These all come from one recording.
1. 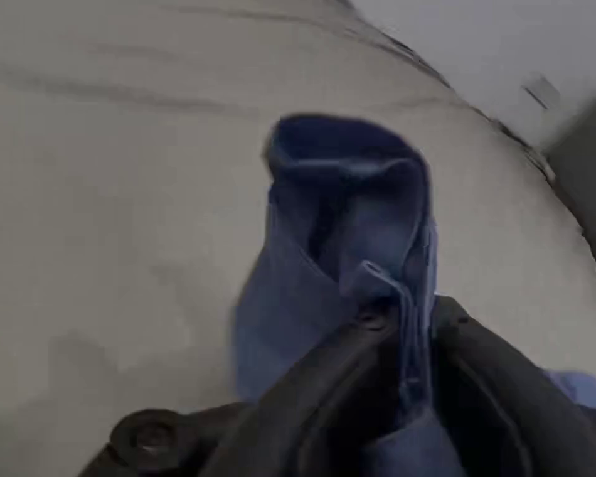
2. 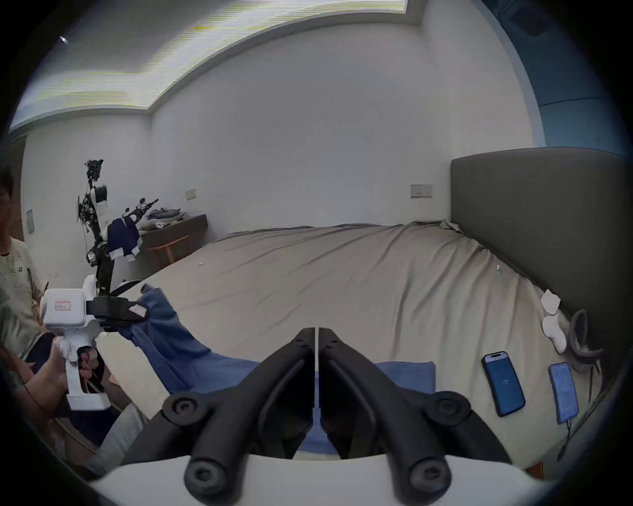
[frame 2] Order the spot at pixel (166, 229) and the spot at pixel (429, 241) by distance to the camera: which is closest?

The spot at pixel (429, 241).

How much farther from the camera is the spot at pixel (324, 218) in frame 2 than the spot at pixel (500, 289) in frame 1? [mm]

972 mm.

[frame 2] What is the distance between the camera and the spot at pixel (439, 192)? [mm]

About 1176 mm.

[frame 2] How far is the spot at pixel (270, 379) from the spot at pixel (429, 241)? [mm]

About 1064 mm.

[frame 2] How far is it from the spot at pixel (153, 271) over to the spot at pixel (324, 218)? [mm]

About 1791 mm.

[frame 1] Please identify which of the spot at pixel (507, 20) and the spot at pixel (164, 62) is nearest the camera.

The spot at pixel (164, 62).

